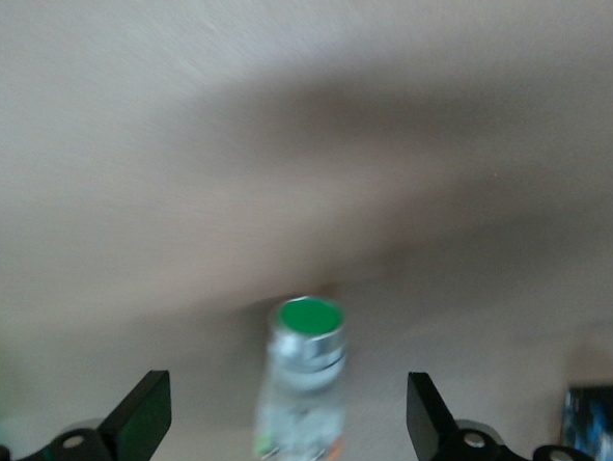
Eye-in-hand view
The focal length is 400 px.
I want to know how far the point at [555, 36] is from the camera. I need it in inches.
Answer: It's 5.0 in away.
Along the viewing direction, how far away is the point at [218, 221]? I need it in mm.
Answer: 159 mm or so.
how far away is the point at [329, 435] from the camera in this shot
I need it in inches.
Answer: 6.3 in from the camera.
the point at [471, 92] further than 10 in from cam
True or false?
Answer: false
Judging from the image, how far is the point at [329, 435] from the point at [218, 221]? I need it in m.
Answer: About 0.096 m, straight-line.
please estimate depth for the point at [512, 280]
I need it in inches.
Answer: It's 6.5 in away.
